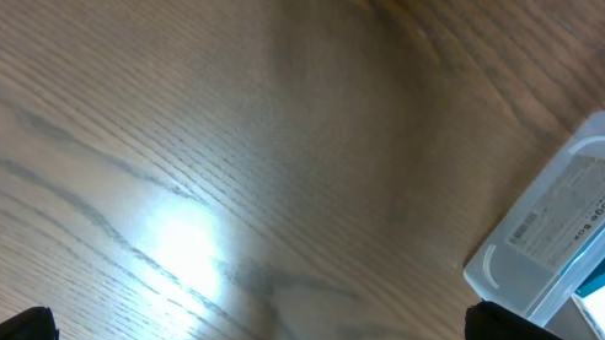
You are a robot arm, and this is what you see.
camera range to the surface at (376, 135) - 30.5 cm.
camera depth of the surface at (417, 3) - 28.9 cm.
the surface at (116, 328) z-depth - 31.5 cm.
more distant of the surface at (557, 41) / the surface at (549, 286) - The surface at (557, 41).
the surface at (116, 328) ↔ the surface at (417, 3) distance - 34.3 cm.
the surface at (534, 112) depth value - 31.4 cm.
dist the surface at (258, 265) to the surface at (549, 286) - 19.4 cm.
